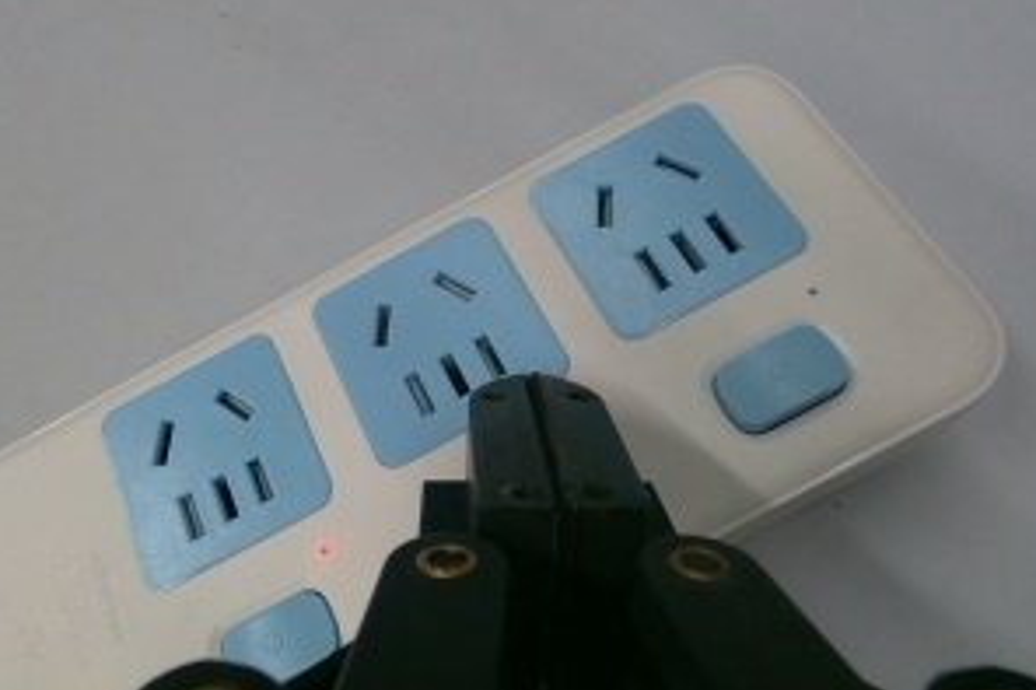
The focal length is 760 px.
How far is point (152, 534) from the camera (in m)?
0.123
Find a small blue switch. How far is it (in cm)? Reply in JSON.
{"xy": [782, 376], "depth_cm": 11.0}
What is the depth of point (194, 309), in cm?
17.2
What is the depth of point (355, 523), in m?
0.117
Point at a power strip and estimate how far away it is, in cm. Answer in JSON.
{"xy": [694, 267], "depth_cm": 11.9}
